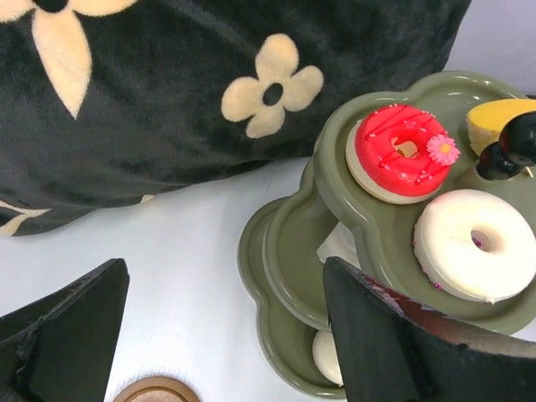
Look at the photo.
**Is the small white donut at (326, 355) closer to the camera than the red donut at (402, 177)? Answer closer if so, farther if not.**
farther

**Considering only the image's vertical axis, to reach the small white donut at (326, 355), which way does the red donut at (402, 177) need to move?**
down

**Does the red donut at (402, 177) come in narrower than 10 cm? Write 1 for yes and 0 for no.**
1

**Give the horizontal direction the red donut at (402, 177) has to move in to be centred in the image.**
left

